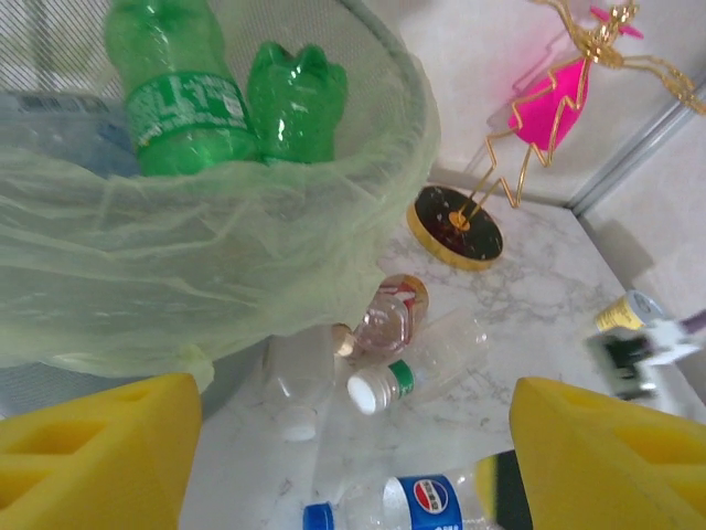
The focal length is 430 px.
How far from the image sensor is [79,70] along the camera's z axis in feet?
0.957

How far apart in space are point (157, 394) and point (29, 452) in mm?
20

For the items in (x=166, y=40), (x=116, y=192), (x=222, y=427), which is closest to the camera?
(x=116, y=192)

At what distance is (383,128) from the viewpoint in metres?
0.221

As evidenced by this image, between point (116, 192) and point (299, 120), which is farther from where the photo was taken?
point (299, 120)

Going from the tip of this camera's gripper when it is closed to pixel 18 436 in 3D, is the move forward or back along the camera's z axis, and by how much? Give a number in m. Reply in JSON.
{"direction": "back", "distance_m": 0.029}

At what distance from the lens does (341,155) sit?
25.2cm

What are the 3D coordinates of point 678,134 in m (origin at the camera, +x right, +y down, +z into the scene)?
(0.569, -0.224, 0.742)

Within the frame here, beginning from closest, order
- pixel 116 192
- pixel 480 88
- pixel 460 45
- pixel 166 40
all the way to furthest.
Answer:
pixel 116 192 < pixel 166 40 < pixel 460 45 < pixel 480 88

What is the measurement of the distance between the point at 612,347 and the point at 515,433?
0.652 ft

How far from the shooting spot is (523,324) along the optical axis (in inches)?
22.91

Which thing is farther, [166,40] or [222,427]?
[222,427]

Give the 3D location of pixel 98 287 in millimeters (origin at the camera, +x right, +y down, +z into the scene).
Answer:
(-61, 6, 103)

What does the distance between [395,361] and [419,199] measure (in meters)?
0.304

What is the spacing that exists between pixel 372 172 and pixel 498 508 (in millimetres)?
198

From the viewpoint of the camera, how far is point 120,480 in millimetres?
66

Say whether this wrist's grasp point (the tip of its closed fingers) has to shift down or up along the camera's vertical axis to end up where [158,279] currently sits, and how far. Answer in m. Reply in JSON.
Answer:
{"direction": "up", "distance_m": 0.025}

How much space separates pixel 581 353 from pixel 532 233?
233mm

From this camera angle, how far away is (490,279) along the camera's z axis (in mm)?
614

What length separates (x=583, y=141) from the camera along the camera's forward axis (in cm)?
76.0

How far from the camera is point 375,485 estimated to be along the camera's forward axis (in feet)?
1.214

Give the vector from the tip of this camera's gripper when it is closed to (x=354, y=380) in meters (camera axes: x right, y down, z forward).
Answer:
(0.002, 0.075, 0.293)

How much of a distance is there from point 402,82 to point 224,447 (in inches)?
11.70

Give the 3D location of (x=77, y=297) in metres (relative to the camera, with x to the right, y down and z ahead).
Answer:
(-0.066, 0.008, 0.103)

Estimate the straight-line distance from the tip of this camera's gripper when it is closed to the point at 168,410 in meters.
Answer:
0.038

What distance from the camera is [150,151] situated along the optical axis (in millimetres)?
202

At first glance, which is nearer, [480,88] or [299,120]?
[299,120]
